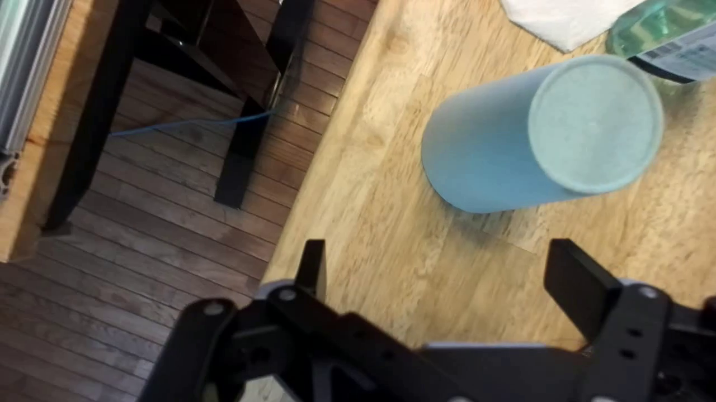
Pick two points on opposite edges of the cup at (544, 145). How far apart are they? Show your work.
Physical size ~ 5.6 cm
Edges: (525, 72), (559, 200)
Apparent size = sqrt((559 - 525)**2 + (200 - 72)**2) = 132 px
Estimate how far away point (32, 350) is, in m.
1.218
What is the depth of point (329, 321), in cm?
9.6
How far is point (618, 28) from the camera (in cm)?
26.9
